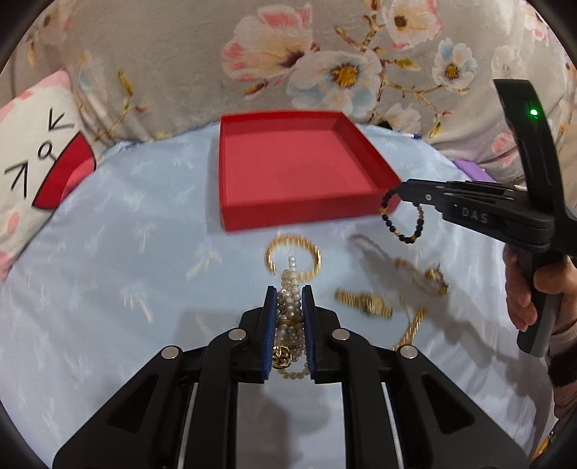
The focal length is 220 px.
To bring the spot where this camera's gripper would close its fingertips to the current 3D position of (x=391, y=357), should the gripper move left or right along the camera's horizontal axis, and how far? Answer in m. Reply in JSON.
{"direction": "right", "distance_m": 0.035}

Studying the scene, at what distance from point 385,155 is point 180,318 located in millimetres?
449

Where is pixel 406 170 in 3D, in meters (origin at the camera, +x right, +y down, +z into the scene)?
(0.235, -0.126, 0.385)

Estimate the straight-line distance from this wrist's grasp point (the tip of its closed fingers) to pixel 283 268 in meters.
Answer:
0.100

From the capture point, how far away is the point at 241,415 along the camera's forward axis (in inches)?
4.93

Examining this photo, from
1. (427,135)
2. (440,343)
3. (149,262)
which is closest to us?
(440,343)

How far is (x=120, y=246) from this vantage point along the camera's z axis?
0.734 feet

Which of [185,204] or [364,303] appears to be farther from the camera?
[185,204]

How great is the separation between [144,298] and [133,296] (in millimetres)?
15

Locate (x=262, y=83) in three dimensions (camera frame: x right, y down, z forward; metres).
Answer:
(-0.056, -0.317, 0.389)

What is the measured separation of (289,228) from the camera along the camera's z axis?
0.882 feet

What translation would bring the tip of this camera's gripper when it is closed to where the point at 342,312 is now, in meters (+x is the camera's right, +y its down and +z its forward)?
(0.051, 0.040, 0.068)

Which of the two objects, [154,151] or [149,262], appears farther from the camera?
[154,151]

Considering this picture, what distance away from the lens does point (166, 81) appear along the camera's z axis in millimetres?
323

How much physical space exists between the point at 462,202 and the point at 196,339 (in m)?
0.225

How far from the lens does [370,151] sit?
332 millimetres

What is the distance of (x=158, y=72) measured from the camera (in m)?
0.299

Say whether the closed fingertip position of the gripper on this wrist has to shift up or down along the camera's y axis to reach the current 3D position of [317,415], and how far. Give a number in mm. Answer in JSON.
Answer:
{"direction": "down", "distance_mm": 107}

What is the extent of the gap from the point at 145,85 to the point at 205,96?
0.142 m

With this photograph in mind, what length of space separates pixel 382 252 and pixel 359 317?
9.5 cm

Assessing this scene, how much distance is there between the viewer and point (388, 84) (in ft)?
1.327

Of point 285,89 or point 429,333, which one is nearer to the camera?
point 429,333

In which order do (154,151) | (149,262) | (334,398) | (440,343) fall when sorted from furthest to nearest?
(154,151)
(149,262)
(440,343)
(334,398)

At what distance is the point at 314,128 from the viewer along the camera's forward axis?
0.418 m

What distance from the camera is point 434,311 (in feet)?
0.652

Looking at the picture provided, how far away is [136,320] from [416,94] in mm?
699

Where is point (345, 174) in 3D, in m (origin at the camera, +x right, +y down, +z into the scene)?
(0.092, -0.097, 0.346)
